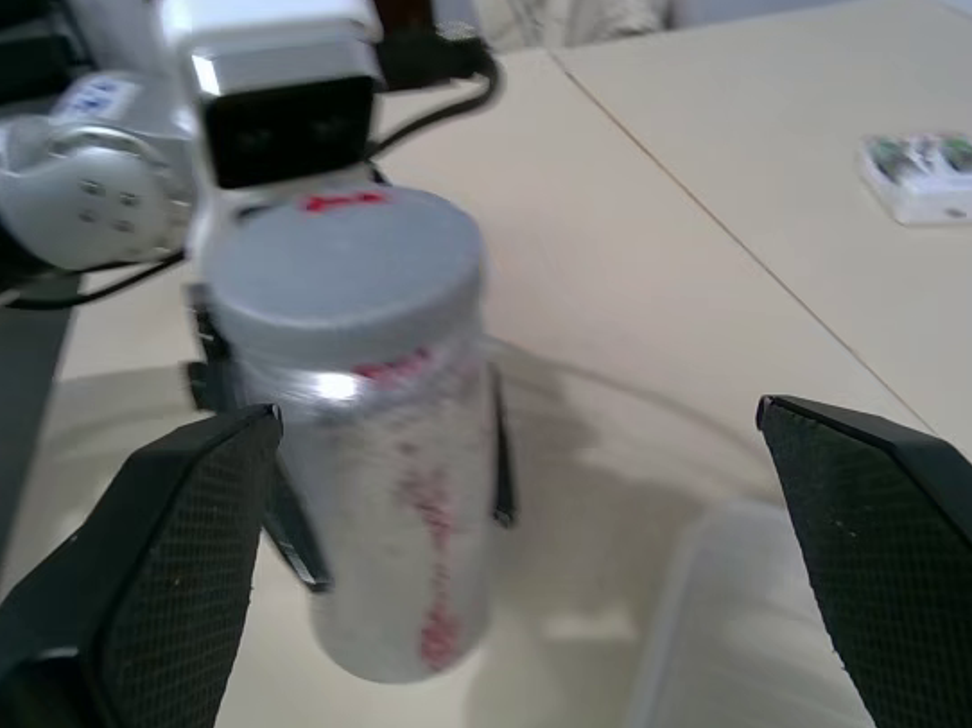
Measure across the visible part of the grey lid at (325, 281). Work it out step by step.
Real size ≈ 5.0 cm
Edge pixels: (213, 305), (483, 249)
Size in the image = √((483 − 213)² + (305 − 249)²) = 276 px
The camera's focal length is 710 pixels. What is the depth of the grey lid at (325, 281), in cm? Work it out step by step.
Depth = focal length × real size ÷ size in the image = 710 × 5.0 ÷ 276 = 12.9 cm
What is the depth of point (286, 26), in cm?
15.7
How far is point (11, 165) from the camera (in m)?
0.241
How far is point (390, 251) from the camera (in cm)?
13.2
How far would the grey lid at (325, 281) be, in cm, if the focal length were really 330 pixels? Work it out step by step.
Depth = focal length × real size ÷ size in the image = 330 × 5.0 ÷ 276 = 6.0 cm
